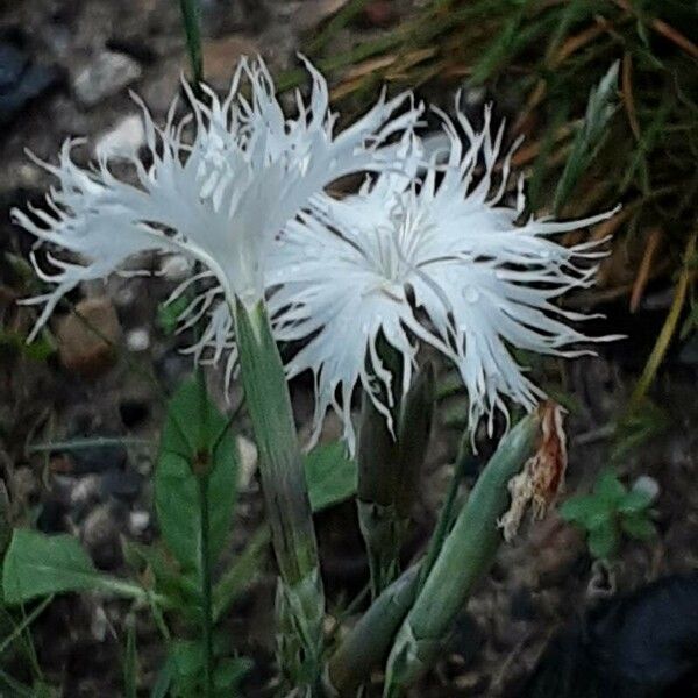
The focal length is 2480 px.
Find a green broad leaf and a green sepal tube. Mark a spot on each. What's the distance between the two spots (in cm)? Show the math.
Green broad leaf: at (183, 482), depth ≈ 21.4 cm
Green sepal tube: at (282, 496), depth ≈ 17.2 cm
Gap across the image ≈ 1.0 cm
Depth gap = 21.4 − 17.2 = 4.2 cm
Straight-line distance = √(gap across the image² + depth gap²) = √(1.0² + 4.2²) = 4.3 cm
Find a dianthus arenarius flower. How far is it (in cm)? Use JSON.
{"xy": [205, 192], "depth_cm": 16.8}
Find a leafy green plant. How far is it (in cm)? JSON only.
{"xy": [611, 514], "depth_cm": 24.6}
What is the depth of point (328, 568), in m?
0.249
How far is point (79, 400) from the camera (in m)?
0.266
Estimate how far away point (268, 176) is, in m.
0.167
